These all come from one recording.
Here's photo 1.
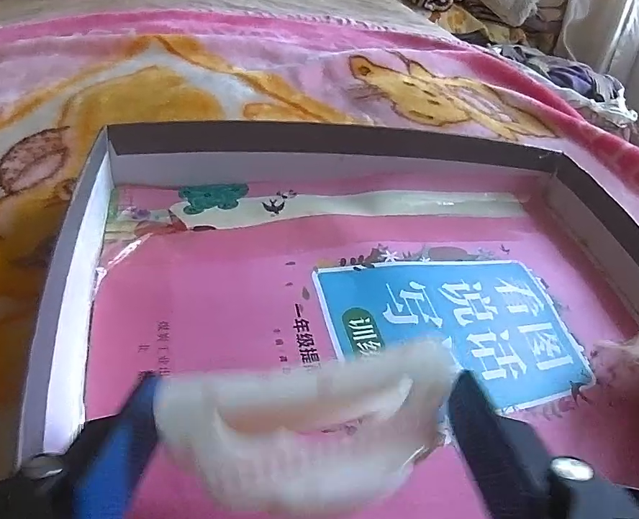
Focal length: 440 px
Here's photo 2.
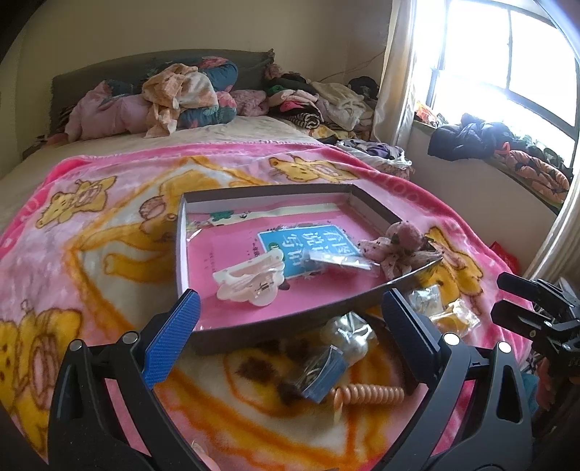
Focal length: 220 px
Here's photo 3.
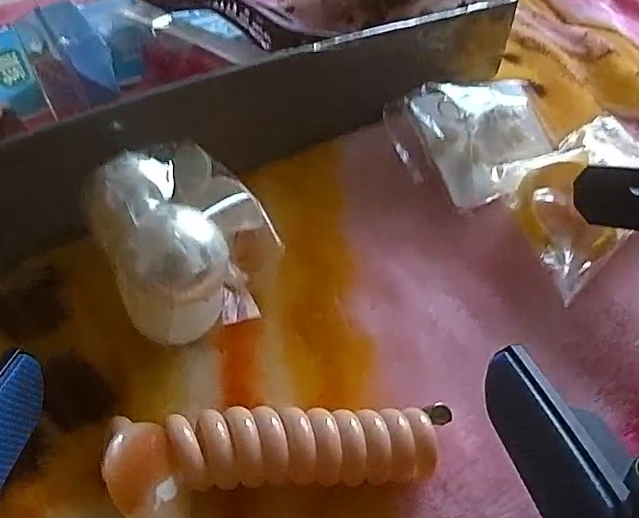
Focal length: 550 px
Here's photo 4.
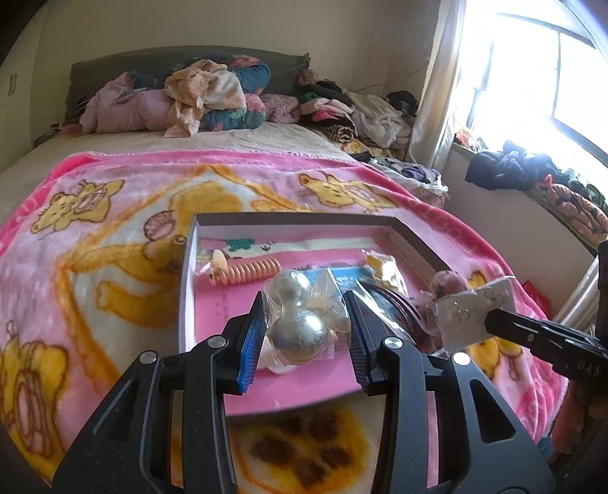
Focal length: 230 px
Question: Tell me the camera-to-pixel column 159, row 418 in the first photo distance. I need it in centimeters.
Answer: 9.3 centimeters

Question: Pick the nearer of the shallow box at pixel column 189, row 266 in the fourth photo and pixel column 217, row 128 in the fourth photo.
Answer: The shallow box at pixel column 189, row 266 in the fourth photo

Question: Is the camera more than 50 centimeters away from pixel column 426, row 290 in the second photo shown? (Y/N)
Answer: N

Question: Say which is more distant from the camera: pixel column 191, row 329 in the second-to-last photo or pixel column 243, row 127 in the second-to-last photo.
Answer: Pixel column 243, row 127 in the second-to-last photo

